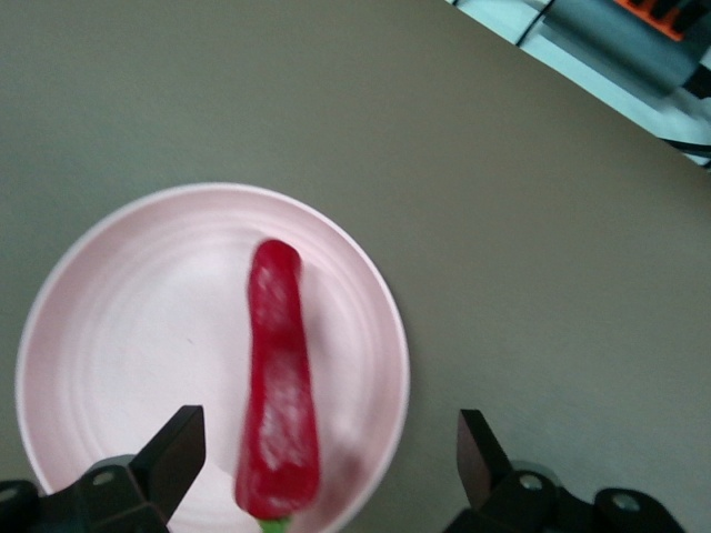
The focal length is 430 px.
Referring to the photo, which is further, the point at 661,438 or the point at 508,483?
the point at 661,438

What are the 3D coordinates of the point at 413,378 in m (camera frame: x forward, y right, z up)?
(0.250, 0.032, -0.062)

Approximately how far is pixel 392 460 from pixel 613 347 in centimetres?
14.7

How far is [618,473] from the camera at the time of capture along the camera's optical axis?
24.8 cm

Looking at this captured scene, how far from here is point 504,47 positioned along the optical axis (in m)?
0.272

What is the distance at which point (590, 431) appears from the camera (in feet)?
0.820

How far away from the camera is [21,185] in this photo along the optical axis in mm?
253

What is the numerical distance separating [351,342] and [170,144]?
0.528 ft

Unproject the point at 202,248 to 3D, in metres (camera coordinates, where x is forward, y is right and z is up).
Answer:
(0.242, -0.088, 0.013)

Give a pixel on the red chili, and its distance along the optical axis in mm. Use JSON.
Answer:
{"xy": [278, 376], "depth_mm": 200}

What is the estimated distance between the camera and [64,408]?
0.223 m

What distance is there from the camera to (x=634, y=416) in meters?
0.252

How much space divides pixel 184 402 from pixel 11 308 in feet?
0.382

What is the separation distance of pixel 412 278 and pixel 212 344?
0.396 ft

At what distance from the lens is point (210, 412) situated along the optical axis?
23.8cm

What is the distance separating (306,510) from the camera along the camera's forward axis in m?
0.228

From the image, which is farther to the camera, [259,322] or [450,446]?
[450,446]
